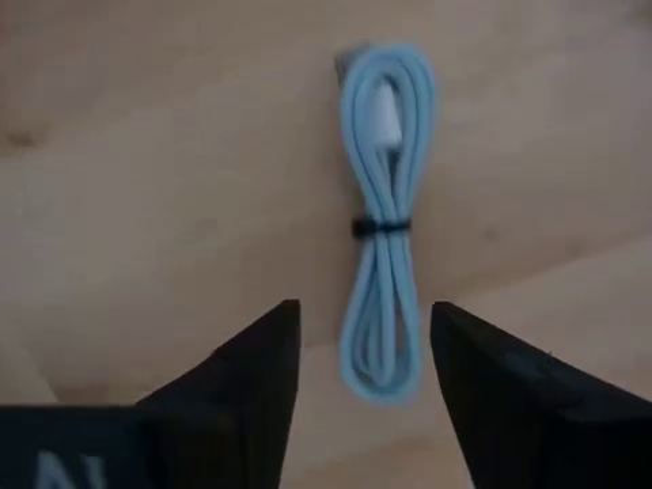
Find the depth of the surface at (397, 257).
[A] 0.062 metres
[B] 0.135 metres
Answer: [B] 0.135 metres
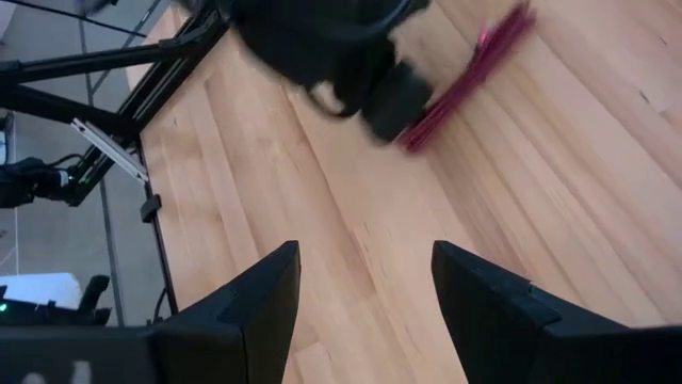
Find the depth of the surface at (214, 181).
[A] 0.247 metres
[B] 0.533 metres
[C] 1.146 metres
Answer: [B] 0.533 metres
